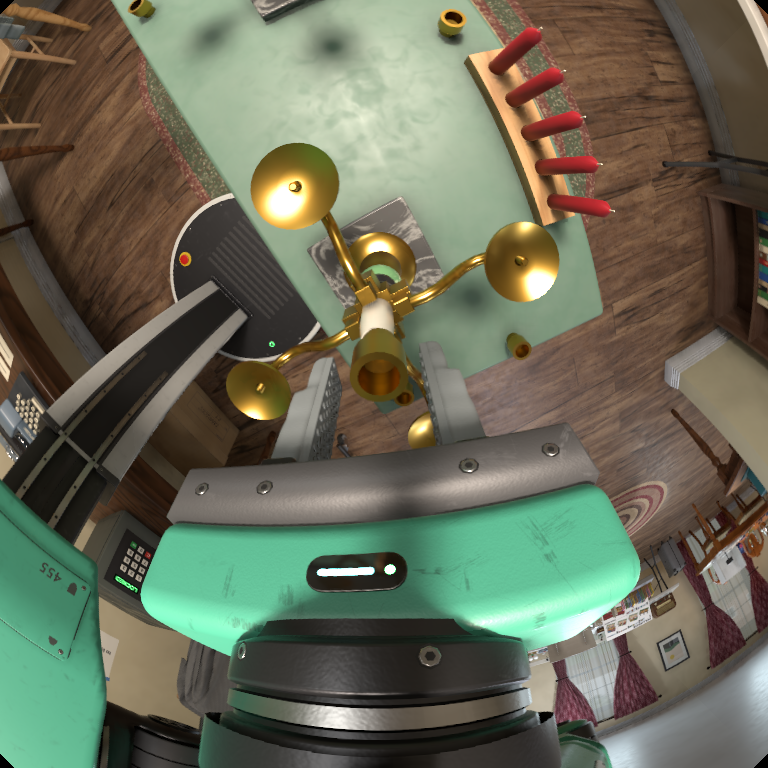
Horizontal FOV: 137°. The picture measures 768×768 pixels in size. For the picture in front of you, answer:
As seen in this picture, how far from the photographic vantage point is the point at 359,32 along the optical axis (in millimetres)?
212

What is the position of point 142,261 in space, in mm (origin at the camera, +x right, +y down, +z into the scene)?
(-1070, -543, 1069)

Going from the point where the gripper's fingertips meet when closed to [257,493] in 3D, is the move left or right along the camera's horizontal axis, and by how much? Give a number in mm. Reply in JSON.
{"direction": "left", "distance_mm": 29}

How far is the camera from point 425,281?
0.375 metres

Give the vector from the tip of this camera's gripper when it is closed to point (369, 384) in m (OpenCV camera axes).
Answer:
(-0.005, 0.009, 0.005)

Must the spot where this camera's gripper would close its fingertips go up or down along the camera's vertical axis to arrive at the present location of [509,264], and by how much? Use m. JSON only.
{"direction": "up", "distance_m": 0.070}

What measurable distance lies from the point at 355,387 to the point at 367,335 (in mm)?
29

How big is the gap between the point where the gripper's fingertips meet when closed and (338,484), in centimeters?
9.8

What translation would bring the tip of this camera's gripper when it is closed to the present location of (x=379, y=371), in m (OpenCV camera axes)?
(0.000, 0.002, 0.016)

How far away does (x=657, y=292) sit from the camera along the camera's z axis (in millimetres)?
1154

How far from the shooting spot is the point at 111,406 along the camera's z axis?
0.428 meters

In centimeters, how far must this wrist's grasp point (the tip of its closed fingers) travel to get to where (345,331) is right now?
7.4

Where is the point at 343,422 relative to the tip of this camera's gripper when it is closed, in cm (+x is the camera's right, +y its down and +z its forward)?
(-19.5, 19.7, 139.0)

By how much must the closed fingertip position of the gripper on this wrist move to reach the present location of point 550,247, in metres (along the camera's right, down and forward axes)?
(0.112, -0.080, 0.013)

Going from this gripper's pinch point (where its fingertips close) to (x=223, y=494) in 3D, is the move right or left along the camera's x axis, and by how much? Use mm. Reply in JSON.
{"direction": "left", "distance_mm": 40}

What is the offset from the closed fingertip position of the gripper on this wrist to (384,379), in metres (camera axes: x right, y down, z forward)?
(0.003, 0.007, 0.011)

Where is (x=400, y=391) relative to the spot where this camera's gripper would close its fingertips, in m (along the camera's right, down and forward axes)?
(0.011, 0.013, -0.003)

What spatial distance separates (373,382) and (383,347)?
1.01 inches

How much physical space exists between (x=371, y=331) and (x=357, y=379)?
0.122ft

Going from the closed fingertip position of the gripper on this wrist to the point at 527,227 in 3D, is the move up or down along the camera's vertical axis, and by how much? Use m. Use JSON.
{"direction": "up", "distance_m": 0.089}
